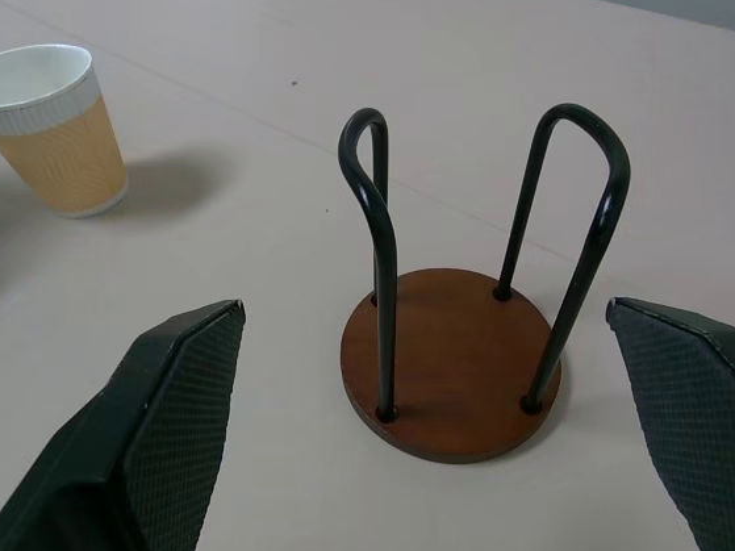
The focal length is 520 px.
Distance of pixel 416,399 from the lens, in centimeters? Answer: That's 23.0 centimeters.
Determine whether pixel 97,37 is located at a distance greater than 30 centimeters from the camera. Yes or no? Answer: Yes
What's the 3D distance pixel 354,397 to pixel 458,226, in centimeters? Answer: Somewhere around 13.5 centimeters.
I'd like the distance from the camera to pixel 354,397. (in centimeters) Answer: Approximately 23.1 centimeters.
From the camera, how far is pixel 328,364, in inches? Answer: About 10.0 inches.
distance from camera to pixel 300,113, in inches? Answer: It's about 16.1 inches away.
